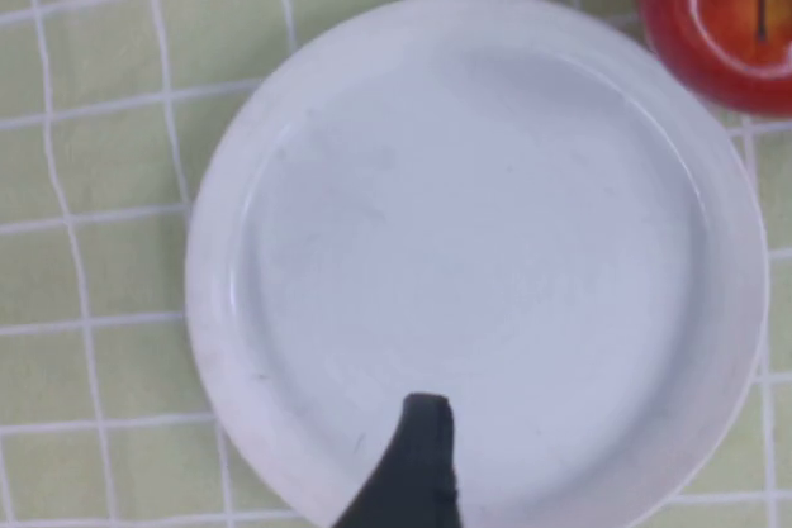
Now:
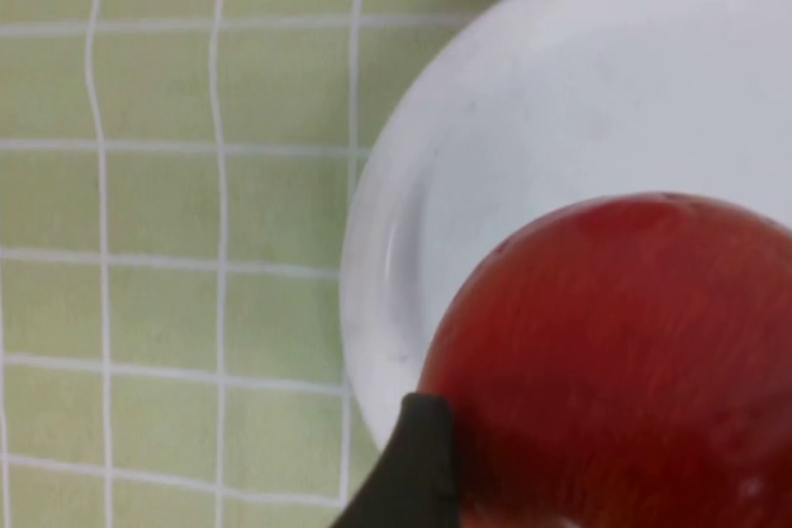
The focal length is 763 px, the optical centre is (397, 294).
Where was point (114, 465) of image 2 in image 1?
[15, 518]
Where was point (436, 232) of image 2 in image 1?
[266, 264]
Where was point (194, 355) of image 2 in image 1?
[73, 406]
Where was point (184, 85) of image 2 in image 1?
[28, 169]
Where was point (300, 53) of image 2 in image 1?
[126, 129]
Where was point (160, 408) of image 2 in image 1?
[50, 460]
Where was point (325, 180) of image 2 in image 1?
[165, 234]
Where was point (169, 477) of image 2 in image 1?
[67, 522]
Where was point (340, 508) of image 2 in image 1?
[225, 519]
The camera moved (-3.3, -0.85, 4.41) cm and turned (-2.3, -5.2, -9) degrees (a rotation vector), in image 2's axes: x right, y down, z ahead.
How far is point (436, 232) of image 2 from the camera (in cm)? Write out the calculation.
Match in image 1: (266, 264)
Lens distortion: small
Corrected for the turn = (266, 264) rotated by (2.3, 5.2, 9) degrees = (344, 219)
Disparity in x = 344 − 436 = -92 px
Pixels from centre = 344 − 397 = -53 px
Depth = (focal length × move right − pixels from centre × move ahead) ÷ disparity = (763 × (-3.3) − (-53) × 4.41) ÷ (-92) = (-2517.9 − (-233.73)) ÷ (-92) = -2284.17 ÷ (-92) = 24.8 cm
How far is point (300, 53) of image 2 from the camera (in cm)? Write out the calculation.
Match in image 1: (126, 129)
Lens distortion: small
Corrected for the turn = (126, 129) rotated by (2.3, 5.2, 9) degrees = (230, 67)
Disparity in x = 230 − 300 = -70 px
Pixels from centre = 230 − 397 = -167 px
Depth = (focal length × move right − pixels from centre × move ahead) ÷ disparity = (763 × (-3.3) − (-167) × 4.41) ÷ (-70) = (-2517.9 − (-736.47)) ÷ (-70) = -1781.43 ÷ (-70) = 25.4 cm
